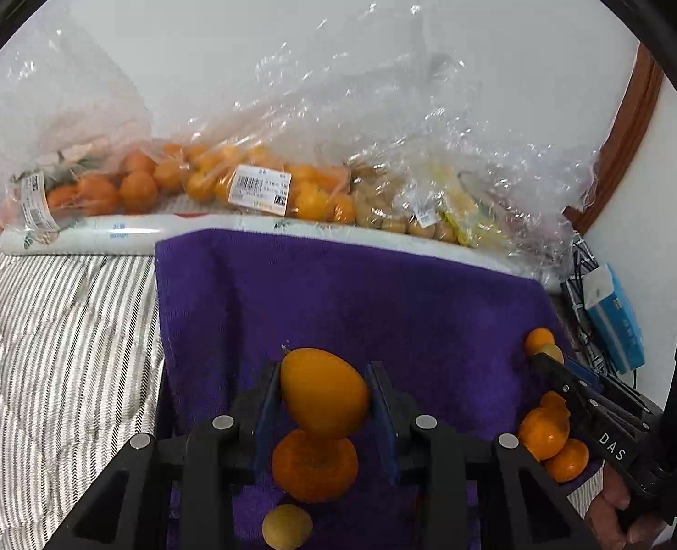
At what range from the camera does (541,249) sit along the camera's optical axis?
0.830 ft

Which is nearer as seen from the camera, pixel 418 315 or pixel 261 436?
pixel 261 436

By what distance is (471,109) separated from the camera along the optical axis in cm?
26.3

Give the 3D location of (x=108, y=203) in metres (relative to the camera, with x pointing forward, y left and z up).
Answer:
(0.182, 0.202, 0.069)

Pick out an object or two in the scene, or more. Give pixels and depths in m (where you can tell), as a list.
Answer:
- purple towel (351,295): 0.204 m
- large oval orange fruit (323,393): 0.095 m
- mandarin (313,467): 0.101 m
- striped bedcover (52,326)
- small yellow fruit (286,526): 0.085 m

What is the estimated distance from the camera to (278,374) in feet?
0.348

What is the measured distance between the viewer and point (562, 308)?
0.999ft

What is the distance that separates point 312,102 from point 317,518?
311 mm

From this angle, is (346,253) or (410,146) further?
(410,146)

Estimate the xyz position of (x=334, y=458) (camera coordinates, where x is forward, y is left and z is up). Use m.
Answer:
(0.106, 0.001, -0.081)

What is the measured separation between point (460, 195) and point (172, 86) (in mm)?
310

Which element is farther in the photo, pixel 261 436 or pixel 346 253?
pixel 346 253

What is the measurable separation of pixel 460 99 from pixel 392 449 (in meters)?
0.343

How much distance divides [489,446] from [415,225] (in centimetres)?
21.5

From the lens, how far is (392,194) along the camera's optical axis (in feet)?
0.847

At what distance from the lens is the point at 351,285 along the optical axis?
0.204m

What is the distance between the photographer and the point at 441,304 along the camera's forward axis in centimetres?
22.7

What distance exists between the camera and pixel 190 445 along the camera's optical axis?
0.059 metres
